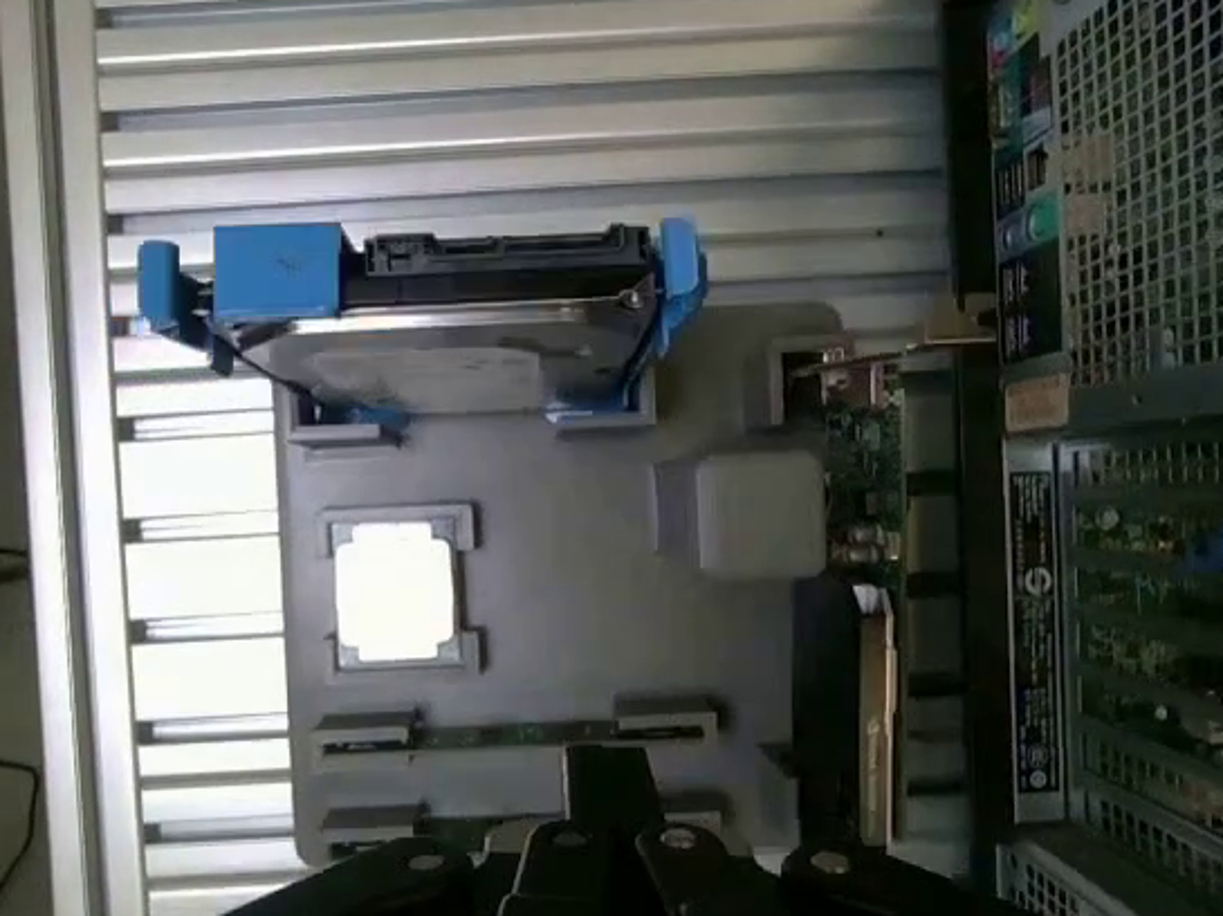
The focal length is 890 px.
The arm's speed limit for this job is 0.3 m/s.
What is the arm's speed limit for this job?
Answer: 0.3 m/s
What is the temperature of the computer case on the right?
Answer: Can't tell from the photo.
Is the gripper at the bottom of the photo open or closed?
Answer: The gripper appears to be closed.
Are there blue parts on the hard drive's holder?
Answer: Yes, there are.
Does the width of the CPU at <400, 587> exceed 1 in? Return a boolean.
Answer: True
